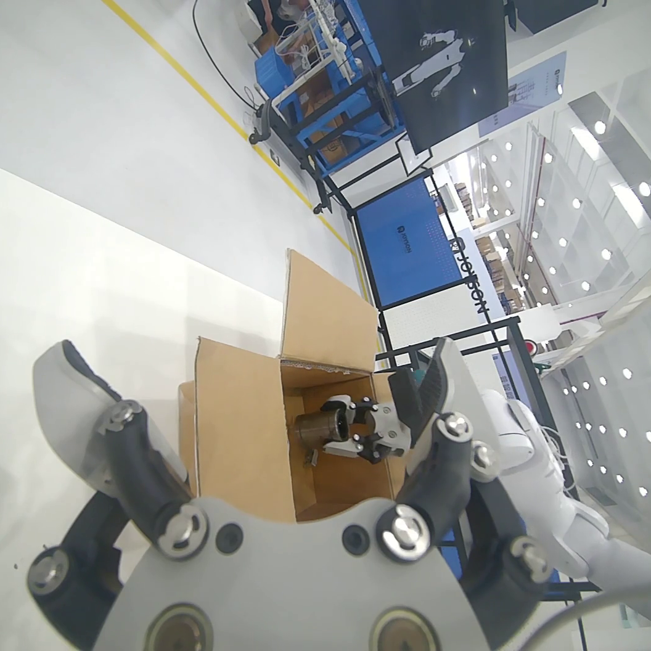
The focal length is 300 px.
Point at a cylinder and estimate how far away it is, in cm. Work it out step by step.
Position in the image: (319, 428)
Endpoints: (318, 412), (325, 442)
Size in pixels = sqrt((325 - 318)^2 + (442 - 412)^2) = 31 px
Physical size ≈ 4.4 cm
Depth = focal length * physical size / size in pixels = 300 * 4.4 / 31 = 42.6 cm
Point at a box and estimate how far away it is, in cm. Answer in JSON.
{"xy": [242, 455], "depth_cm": 21.5}
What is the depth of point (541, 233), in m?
4.69
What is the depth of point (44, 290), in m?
0.28
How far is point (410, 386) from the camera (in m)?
0.35
